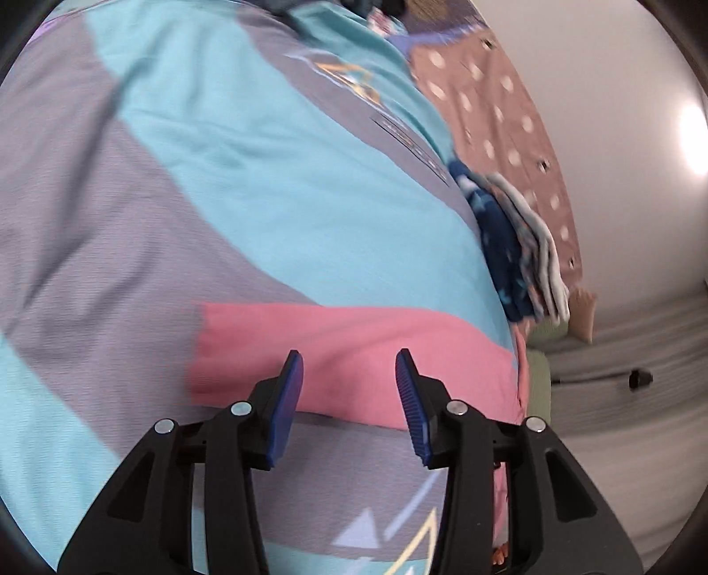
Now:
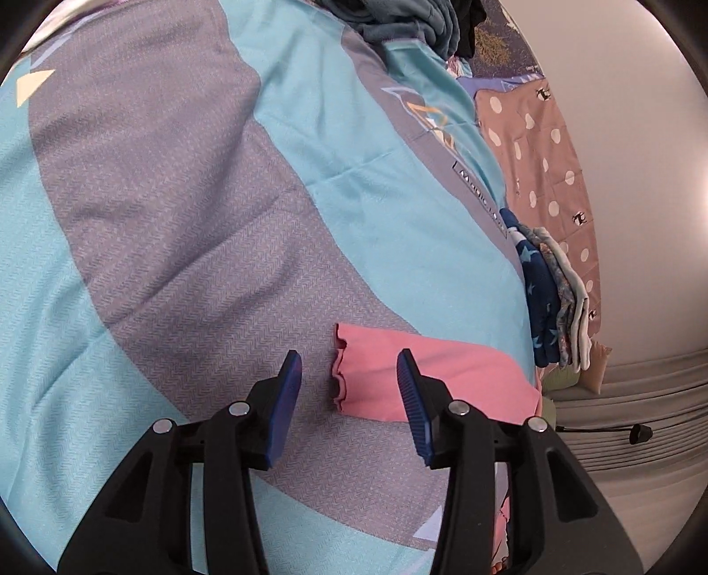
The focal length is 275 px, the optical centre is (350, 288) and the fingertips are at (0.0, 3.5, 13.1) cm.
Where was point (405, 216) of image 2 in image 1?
[305, 177]
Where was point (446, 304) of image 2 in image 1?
[359, 265]
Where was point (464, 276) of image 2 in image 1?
[388, 231]
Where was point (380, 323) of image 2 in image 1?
[262, 298]
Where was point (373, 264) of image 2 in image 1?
[256, 233]
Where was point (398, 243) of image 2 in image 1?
[292, 206]
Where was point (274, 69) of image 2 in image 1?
[136, 65]
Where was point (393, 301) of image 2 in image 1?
[281, 270]
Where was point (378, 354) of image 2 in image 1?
[254, 332]
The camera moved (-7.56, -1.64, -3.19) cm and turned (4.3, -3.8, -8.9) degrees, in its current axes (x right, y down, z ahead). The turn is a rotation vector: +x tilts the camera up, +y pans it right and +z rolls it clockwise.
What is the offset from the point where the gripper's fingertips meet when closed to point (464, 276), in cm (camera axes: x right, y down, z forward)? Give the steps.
In image 1: (388, 231)
Lens distortion: too large to triangulate
Depth ≈ 32.4 cm
Right of the camera ≈ 14.4 cm
Down from the camera ≈ -1.5 cm
From the fingertips = (right, down, depth) − fingertips = (14.4, -1.5, 32.4) − (0.0, 3.5, 13.1) = (14.4, -5.0, 19.3) cm
Between the fingers? no
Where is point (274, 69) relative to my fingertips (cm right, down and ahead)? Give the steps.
In image 1: (136, 65)
Lens distortion: too large to triangulate
Depth ≈ 17.9 cm
Right of the camera ≈ -6.8 cm
Down from the camera ≈ -19.6 cm
From the fingertips = (right, down, depth) − fingertips = (-6.8, -19.6, 17.9) − (0.0, 3.5, 13.1) = (-6.8, -23.1, 4.8) cm
Between the fingers? no
